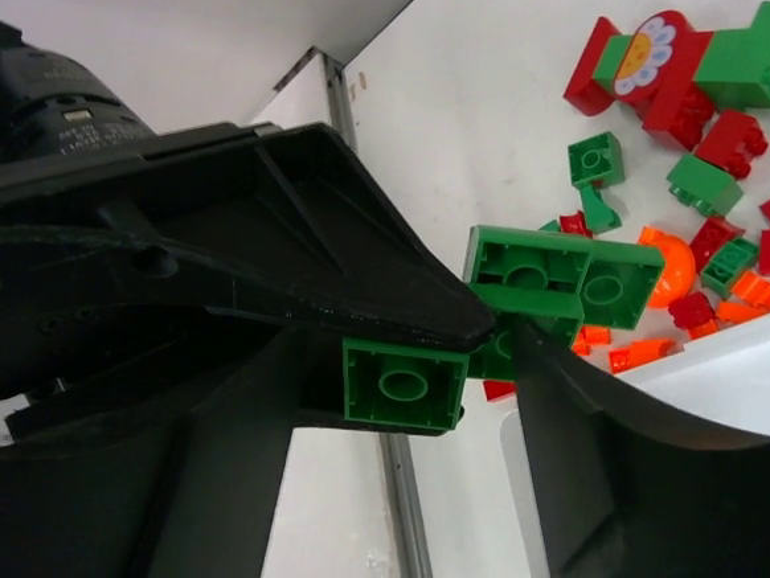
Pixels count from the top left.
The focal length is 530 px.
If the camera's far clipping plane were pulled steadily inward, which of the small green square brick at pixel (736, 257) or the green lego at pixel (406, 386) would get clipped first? The small green square brick
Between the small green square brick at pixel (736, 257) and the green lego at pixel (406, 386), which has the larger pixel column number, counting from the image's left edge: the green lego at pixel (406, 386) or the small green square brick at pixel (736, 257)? The small green square brick
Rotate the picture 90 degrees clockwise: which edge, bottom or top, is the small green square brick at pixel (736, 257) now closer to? Bottom
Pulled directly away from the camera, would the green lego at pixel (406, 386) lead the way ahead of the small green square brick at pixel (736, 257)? No
